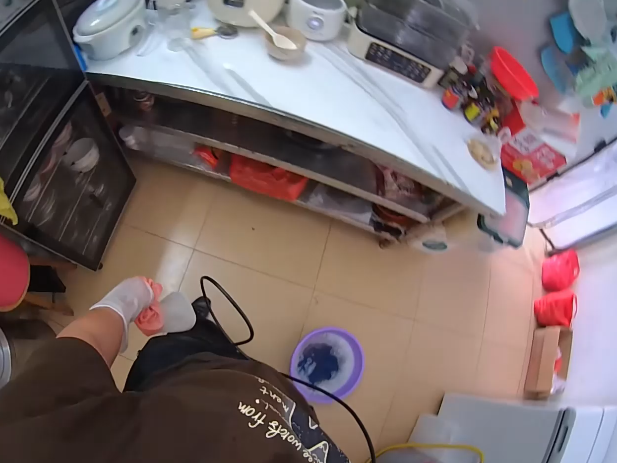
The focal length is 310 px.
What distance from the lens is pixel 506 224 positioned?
1013mm

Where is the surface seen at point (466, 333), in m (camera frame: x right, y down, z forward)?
(0.970, 0.583, 1.575)

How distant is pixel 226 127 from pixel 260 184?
0.306m

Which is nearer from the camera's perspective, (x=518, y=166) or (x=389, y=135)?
(x=389, y=135)

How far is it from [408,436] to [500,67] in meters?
1.679

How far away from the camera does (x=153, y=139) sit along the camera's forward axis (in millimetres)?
1227

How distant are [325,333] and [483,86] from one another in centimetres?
123.4

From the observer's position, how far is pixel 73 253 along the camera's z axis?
0.986 meters

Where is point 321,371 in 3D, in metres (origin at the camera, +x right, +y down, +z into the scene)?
(0.080, 0.633, 1.292)

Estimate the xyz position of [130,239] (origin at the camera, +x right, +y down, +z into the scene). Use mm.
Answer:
(-856, 34, 1295)

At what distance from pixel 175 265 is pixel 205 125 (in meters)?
0.673

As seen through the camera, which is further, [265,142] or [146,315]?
[265,142]

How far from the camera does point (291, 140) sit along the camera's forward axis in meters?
1.097

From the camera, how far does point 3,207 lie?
430mm

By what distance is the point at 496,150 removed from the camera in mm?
912

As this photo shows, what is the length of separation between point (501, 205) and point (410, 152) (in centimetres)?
40.4

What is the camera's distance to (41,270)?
0.907m

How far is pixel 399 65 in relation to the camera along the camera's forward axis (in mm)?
897

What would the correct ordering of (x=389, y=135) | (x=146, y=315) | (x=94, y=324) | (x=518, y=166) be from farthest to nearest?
(x=518, y=166), (x=389, y=135), (x=146, y=315), (x=94, y=324)

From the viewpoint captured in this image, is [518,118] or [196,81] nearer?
[196,81]

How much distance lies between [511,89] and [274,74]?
0.861 metres

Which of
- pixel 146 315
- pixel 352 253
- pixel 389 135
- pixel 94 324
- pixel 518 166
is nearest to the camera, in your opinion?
pixel 94 324

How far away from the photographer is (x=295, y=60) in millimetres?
833
